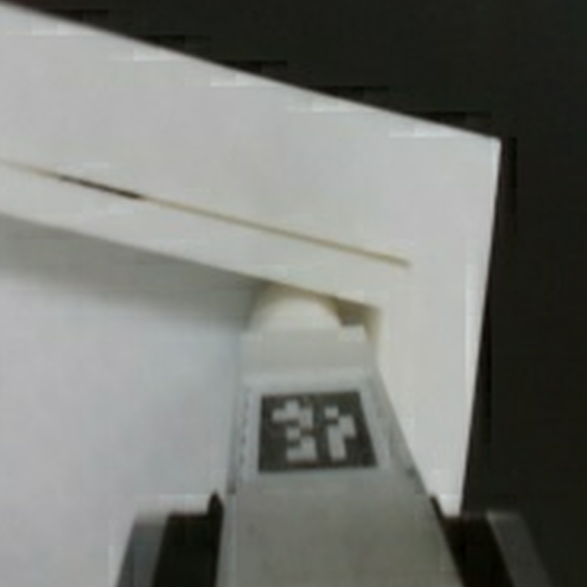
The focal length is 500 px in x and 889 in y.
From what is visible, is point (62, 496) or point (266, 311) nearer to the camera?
point (266, 311)

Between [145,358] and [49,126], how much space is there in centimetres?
5.0

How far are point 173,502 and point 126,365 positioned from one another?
29mm

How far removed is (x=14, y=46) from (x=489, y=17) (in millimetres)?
131

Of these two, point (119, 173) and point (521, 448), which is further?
point (521, 448)

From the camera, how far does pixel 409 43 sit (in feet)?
0.502

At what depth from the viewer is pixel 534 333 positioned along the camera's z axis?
16.6 centimetres

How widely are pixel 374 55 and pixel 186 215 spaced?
0.065 meters

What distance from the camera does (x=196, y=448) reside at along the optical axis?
0.161 meters

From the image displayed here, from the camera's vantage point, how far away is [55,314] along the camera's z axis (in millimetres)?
154

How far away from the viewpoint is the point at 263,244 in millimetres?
129

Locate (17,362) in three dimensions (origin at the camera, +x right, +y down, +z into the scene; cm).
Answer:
(-8.4, 1.2, 15.5)

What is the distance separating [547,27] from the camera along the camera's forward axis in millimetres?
155

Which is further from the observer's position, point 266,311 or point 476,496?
point 476,496

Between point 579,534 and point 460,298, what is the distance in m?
0.082

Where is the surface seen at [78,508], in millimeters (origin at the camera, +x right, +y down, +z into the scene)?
(-69, 39, 161)

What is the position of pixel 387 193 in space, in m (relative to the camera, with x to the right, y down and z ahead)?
(0.024, -0.015, 0.129)

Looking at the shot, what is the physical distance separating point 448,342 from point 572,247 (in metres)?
0.058

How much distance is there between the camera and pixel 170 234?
0.127 m

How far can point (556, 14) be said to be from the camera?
155mm

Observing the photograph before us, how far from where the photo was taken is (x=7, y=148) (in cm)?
12.2
